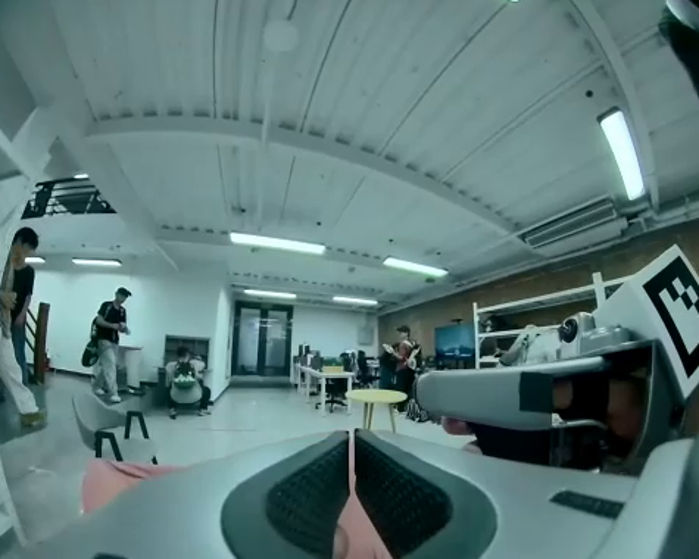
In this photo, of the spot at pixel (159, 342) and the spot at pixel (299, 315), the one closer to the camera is the spot at pixel (159, 342).
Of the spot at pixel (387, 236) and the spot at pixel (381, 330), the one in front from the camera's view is the spot at pixel (387, 236).
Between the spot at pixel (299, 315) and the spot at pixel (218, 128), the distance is 3.98 meters.
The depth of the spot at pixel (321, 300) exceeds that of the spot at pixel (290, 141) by 3.47 meters.
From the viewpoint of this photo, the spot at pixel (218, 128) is 1.56 meters away.
